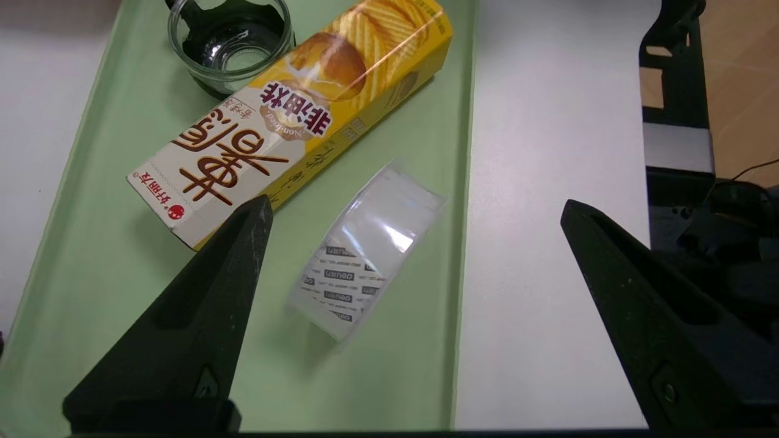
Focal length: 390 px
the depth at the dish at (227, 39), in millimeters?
283 mm
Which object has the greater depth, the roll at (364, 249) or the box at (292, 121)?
The box
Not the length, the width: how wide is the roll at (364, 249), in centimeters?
3.5 cm
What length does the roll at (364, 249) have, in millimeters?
85 mm
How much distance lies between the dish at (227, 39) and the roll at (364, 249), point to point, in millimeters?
212 mm
